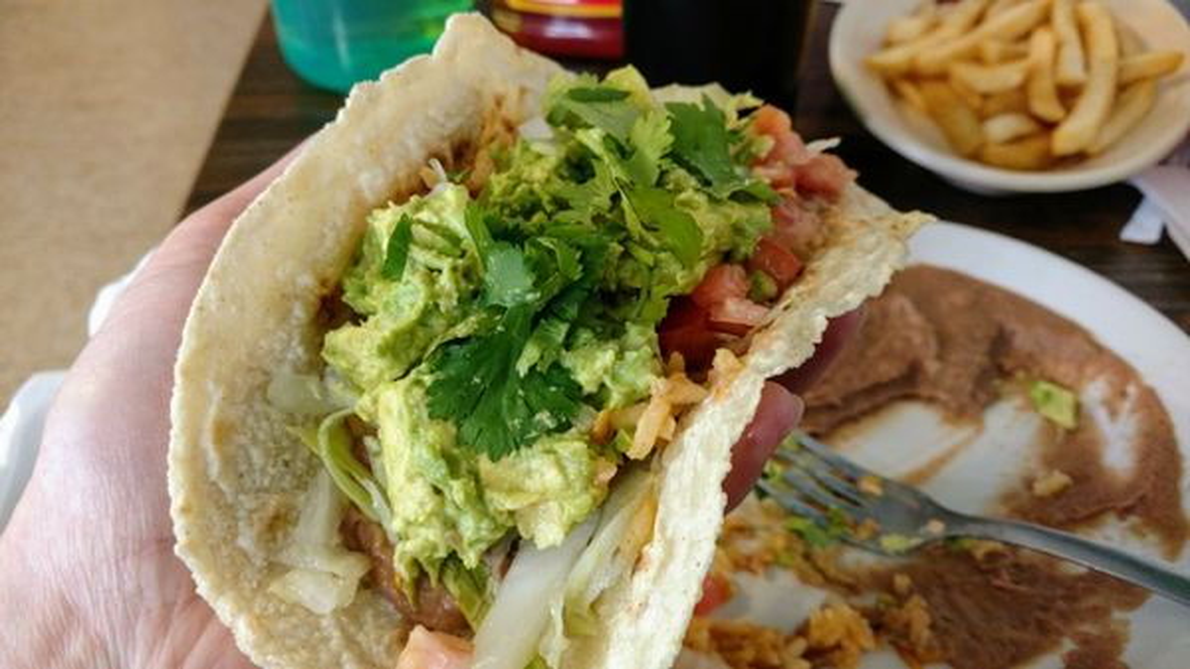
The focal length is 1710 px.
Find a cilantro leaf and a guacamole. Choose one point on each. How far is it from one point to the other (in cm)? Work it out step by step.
Cilantro leaf: at (500, 390), depth ≈ 29.9 cm
Guacamole: at (530, 320), depth ≈ 30.2 cm
Difference across the image ≈ 1.3 cm
Depth difference = 30.2 − 29.9 = 0.3 cm
Total distance = √(difference across the image² + depth difference²) = √(1.3² + 0.3²) = 1.3 cm
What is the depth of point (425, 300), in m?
0.306
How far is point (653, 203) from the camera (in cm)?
31.5
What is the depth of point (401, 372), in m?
0.308
